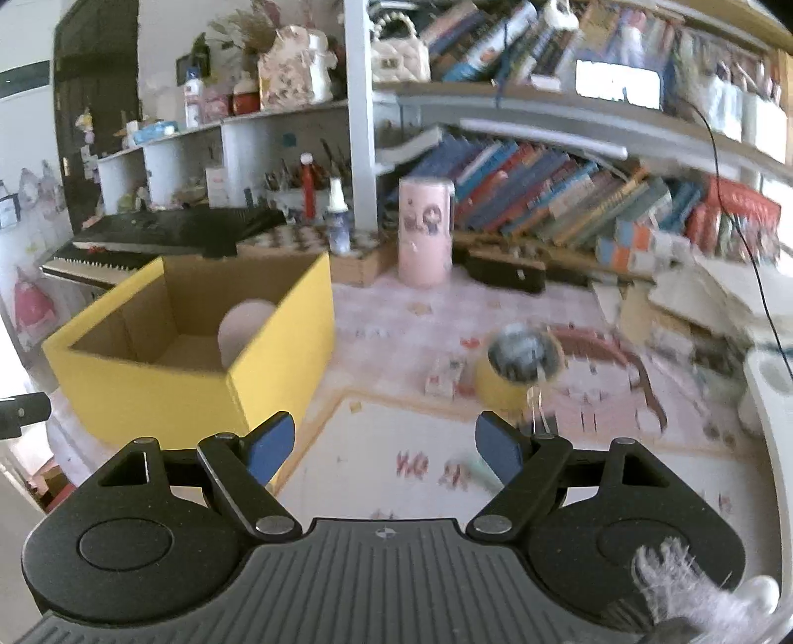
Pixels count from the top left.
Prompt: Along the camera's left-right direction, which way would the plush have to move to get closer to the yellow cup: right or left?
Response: right

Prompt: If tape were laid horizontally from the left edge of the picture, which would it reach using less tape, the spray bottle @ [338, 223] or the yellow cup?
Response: the spray bottle

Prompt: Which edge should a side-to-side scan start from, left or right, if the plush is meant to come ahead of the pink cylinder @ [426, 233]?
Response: left

